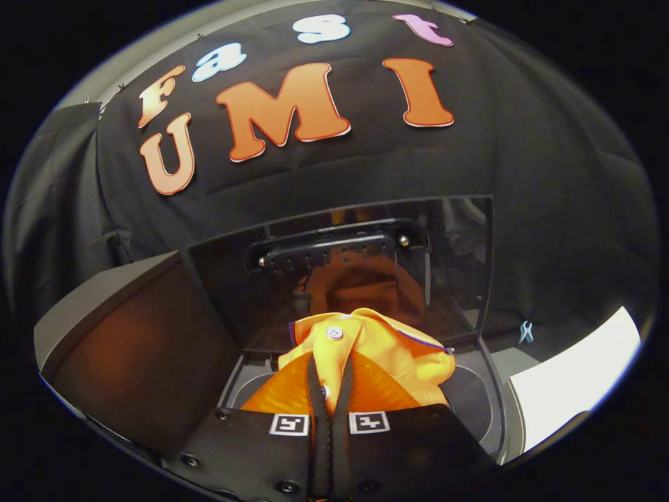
Q1. What's the camera depth reading for point (219, 397)? Reply in plain English.
A1. 0.267 m from the camera.

Q2. Any idea how far the orange garment @ (380, 353) is from point (182, 306)? Reply in plain English.
A2. The distance is about 0.292 m.

